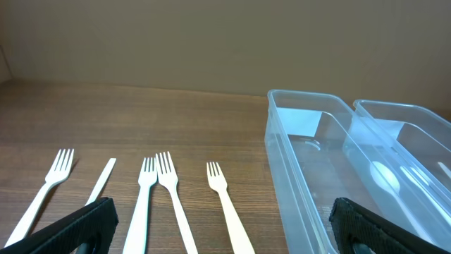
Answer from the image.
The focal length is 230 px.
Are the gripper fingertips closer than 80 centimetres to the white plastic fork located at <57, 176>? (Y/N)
Y
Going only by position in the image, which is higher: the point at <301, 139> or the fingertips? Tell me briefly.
The point at <301, 139> is higher in the image.
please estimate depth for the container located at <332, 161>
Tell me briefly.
Approximately 40.8 centimetres.
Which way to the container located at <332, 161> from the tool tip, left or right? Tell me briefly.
Easy: right.
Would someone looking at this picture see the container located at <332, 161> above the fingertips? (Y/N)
Y.
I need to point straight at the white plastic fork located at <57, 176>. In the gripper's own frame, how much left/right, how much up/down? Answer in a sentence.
You'd move 23.9 centimetres to the left and 13.2 centimetres down.
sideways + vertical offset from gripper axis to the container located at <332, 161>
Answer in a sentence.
The alignment correction needed for the container located at <332, 161> in gripper coordinates is 19.2 centimetres to the right and 16.1 centimetres down.
